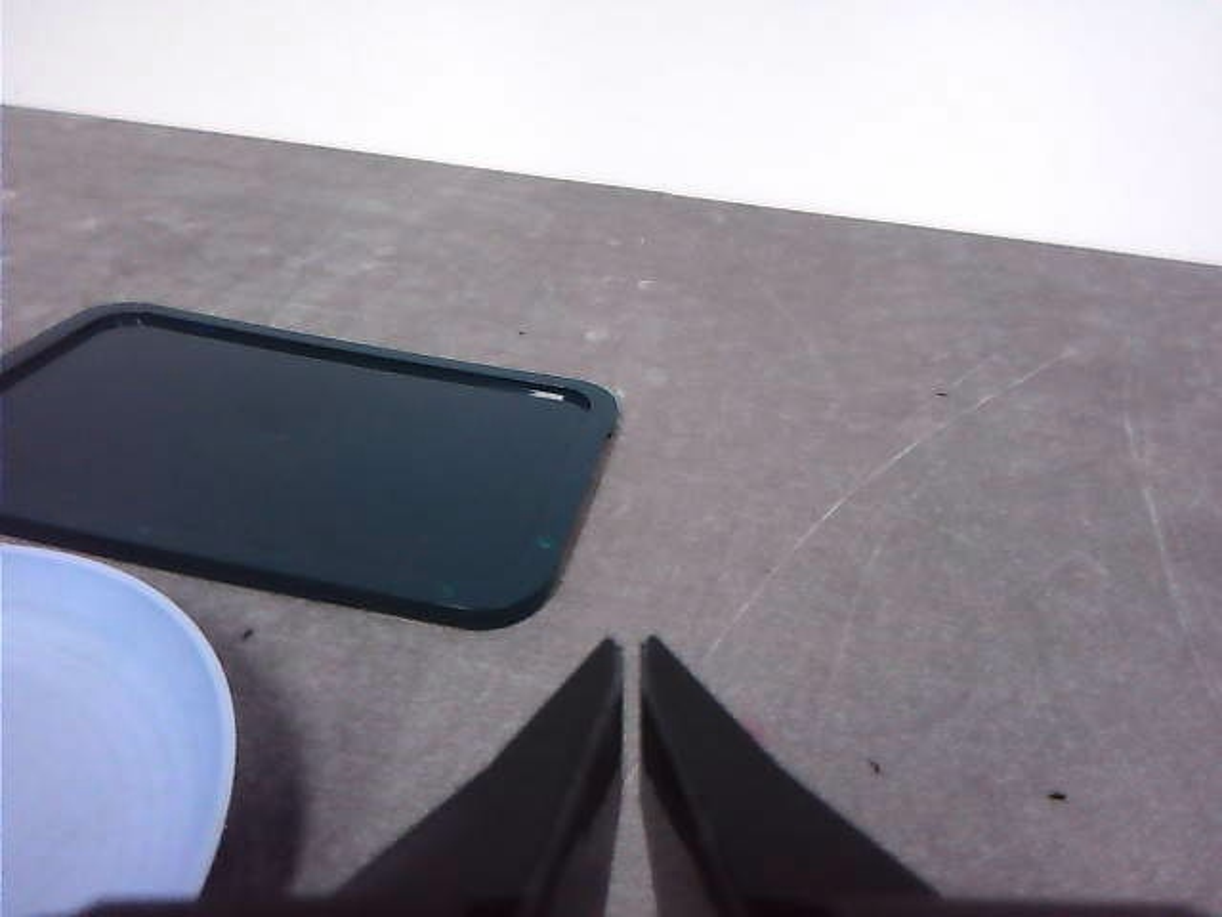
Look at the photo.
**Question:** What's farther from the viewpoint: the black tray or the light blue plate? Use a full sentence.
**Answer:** Seen from the camera, of the black tray and the light blue plate the further one is the black tray.

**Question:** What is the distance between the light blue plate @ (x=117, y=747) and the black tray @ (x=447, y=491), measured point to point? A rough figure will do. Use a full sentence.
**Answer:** The estimated distance from the black tray @ (x=447, y=491) to the light blue plate @ (x=117, y=747) is 0.14 m.

